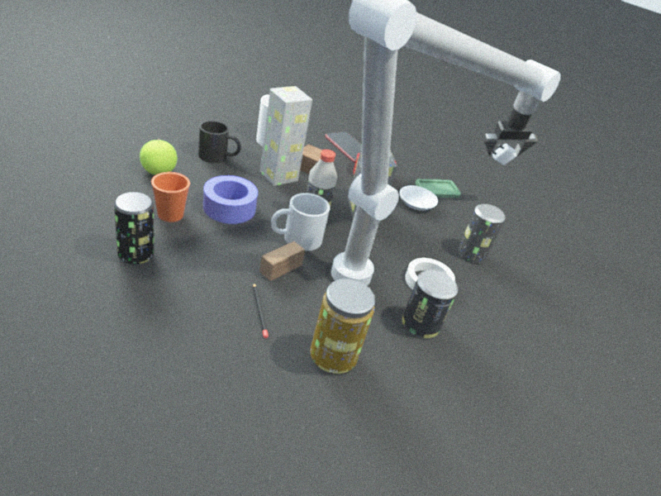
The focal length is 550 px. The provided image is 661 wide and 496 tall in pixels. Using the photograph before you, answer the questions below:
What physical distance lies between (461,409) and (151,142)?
0.862 m

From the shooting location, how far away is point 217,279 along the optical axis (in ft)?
3.381

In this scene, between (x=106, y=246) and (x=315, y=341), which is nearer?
(x=315, y=341)

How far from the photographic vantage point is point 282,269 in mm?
1061

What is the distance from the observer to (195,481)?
2.375ft

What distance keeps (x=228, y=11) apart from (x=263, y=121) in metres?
1.133

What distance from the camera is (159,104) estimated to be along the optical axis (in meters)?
1.538

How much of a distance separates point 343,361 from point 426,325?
189 millimetres

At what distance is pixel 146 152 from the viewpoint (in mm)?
1215

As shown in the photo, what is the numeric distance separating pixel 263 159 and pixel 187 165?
0.181m

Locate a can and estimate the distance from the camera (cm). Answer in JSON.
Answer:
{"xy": [481, 233], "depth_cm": 117.5}

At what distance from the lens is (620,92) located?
8.103 feet

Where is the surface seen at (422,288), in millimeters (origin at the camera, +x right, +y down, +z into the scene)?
(161, 70, 956)

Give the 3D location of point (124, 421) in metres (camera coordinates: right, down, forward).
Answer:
(-0.291, 0.244, 0.772)

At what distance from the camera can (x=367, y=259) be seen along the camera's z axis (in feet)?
3.503

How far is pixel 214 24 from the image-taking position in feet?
7.057

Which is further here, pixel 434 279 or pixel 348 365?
pixel 434 279

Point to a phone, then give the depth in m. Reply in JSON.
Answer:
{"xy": [345, 144], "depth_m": 1.545}

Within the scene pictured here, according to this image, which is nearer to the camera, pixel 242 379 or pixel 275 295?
pixel 242 379
